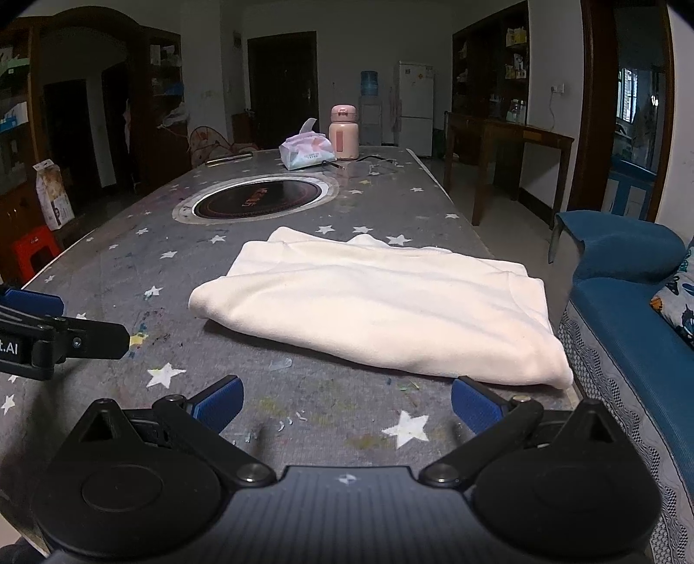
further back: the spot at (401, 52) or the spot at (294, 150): spot at (401, 52)
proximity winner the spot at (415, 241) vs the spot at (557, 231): spot at (415, 241)
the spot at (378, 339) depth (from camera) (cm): 20.2
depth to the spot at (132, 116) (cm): 271.4
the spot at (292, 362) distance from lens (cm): 21.5
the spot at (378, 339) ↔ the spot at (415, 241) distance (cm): 20.2
